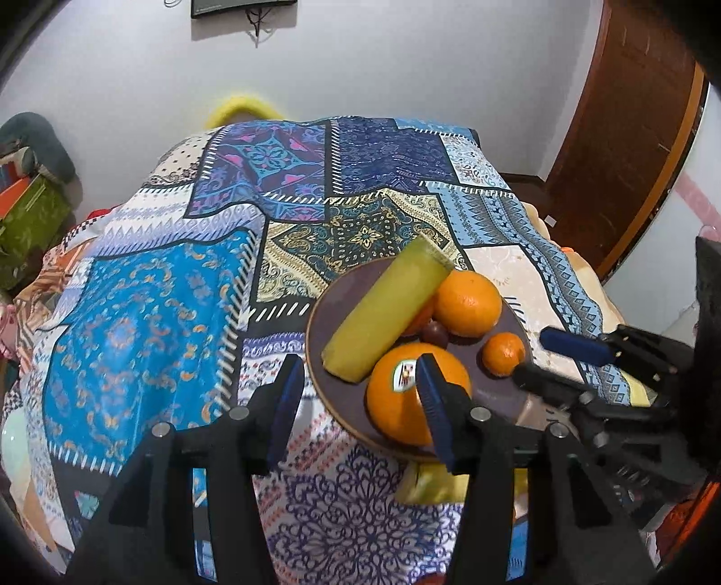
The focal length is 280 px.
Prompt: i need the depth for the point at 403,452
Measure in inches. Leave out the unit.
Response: 5.9

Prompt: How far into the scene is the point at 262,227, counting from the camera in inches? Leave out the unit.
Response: 11.4

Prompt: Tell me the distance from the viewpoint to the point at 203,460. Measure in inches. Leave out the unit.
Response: 2.3

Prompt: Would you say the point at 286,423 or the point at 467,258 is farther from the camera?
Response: point at 467,258

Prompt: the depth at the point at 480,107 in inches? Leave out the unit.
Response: 47.1

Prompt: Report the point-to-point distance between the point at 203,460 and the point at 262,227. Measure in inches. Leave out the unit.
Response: 10.5

